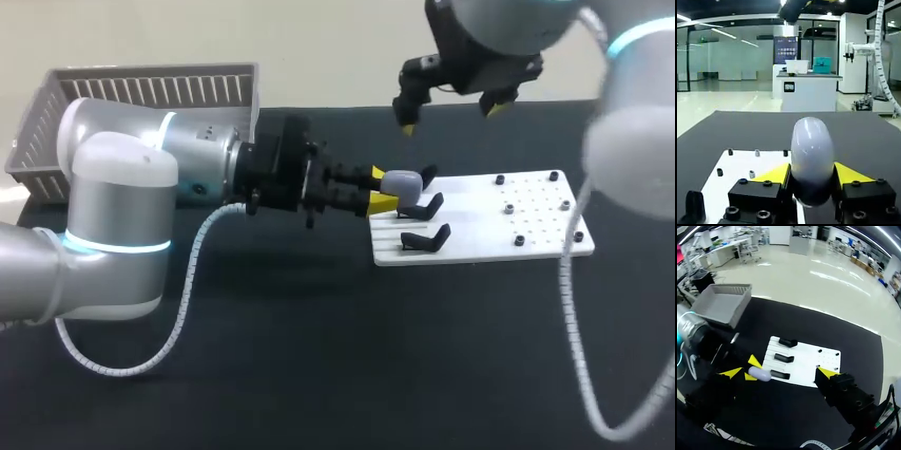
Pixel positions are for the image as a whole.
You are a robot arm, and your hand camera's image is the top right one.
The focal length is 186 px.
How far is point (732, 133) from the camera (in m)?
0.483
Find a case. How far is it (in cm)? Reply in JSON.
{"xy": [811, 159], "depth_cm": 9.6}
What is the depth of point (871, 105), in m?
3.070
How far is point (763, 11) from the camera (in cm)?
477.6
